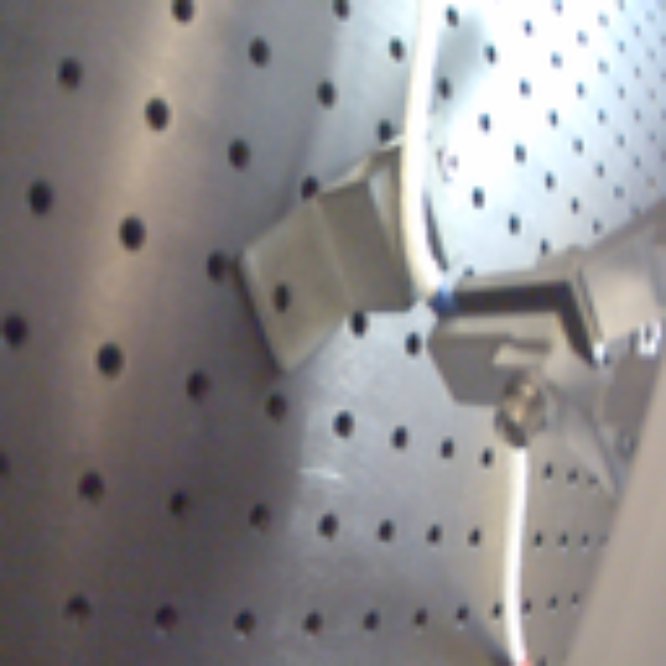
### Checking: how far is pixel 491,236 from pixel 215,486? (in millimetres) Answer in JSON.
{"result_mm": 127}

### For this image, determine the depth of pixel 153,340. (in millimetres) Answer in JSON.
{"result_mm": 130}

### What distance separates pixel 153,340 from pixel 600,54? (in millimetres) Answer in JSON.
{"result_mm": 265}

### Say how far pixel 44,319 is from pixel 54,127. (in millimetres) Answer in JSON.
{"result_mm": 34}

